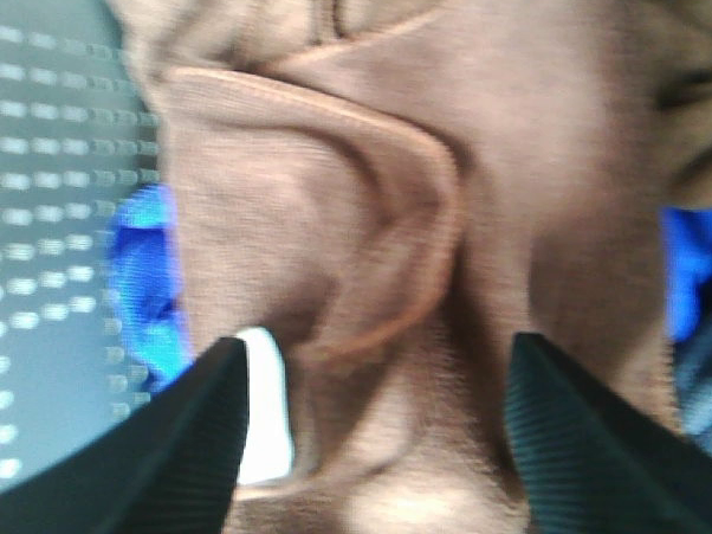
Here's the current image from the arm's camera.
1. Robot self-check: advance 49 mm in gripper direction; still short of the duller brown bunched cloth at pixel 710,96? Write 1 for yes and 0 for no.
0
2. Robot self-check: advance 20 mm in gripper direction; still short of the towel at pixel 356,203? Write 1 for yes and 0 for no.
1
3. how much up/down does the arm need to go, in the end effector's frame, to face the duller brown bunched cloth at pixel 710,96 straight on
up: 53 mm
